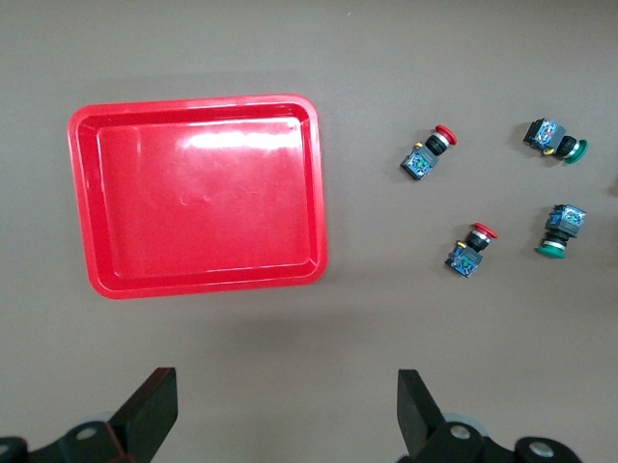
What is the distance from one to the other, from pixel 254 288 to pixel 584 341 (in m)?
0.540

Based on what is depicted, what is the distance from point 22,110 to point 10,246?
0.625 ft

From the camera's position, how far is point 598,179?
1.879 ft

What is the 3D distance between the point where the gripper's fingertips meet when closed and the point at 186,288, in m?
0.399

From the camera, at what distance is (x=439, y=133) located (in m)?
0.522

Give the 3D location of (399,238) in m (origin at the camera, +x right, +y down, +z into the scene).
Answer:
(0.131, 0.005, 0.563)

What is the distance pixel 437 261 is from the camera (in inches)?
22.51

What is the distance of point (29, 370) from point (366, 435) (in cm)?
52.3

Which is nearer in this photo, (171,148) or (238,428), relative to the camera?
(171,148)

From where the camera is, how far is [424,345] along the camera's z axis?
1.923ft

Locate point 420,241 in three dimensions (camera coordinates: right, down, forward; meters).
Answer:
(0.164, 0.009, 0.566)

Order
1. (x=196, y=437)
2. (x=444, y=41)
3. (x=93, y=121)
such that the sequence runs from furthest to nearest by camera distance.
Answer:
(x=196, y=437), (x=444, y=41), (x=93, y=121)

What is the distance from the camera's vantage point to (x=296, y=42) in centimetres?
51.8

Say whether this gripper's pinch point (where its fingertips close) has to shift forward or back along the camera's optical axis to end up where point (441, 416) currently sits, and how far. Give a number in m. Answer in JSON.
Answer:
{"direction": "back", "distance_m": 0.048}

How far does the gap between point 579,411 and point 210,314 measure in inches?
24.67

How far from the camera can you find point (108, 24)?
0.499 m

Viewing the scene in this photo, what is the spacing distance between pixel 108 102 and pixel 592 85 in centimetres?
70.1

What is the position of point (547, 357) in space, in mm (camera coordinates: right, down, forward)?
(382, 198, 603)

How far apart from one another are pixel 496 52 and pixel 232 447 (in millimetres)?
719

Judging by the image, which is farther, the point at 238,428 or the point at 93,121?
the point at 238,428

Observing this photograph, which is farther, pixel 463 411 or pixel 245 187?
pixel 463 411

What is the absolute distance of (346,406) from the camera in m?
0.590

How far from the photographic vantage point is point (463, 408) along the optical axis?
60.4cm

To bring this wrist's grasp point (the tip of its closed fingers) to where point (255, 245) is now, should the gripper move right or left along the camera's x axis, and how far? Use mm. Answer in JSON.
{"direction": "left", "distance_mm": 73}

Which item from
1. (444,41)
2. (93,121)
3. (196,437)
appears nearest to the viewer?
(93,121)

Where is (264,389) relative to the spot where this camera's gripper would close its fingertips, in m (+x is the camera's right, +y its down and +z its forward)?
(-0.064, 0.176, 0.413)

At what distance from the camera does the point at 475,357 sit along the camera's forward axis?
59.5 cm
